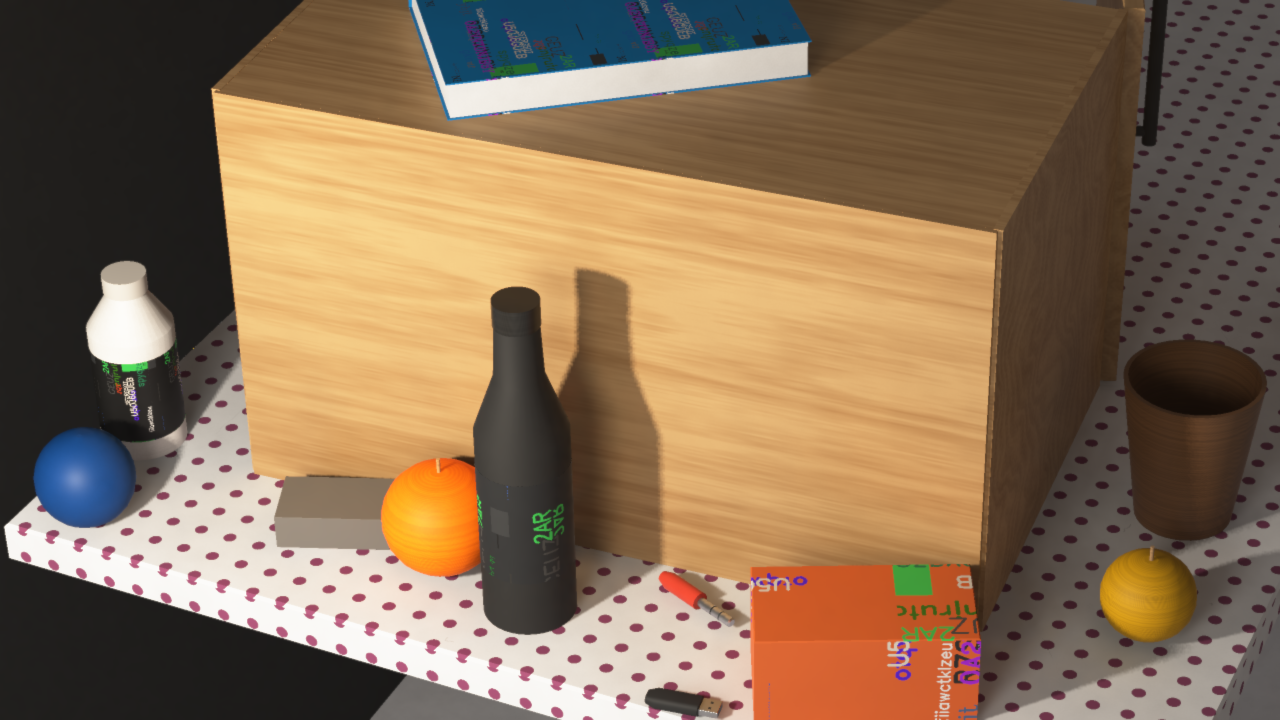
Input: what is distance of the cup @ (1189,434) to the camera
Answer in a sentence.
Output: The distance from the camera to the cup @ (1189,434) is 196 cm.
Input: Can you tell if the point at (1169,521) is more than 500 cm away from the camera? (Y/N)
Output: N
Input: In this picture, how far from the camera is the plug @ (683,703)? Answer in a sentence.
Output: Along the camera's viewing axis, the plug @ (683,703) is 188 cm out.
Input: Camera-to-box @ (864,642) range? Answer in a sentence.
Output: The range from the camera to the box @ (864,642) is 184 cm.
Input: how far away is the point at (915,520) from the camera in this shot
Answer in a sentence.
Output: Along the camera's viewing axis, the point at (915,520) is 191 cm out.
